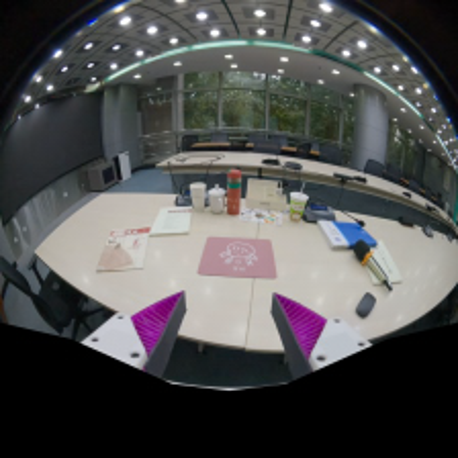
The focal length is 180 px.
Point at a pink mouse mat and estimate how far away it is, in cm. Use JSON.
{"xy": [238, 256], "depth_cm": 64.0}
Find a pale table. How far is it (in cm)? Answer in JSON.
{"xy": [205, 307], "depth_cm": 45.8}
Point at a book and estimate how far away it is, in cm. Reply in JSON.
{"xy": [127, 250], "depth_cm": 64.4}
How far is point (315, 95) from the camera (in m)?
3.84
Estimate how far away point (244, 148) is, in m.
3.00
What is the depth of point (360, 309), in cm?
38.9
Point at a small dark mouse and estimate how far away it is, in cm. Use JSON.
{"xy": [367, 305], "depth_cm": 39.1}
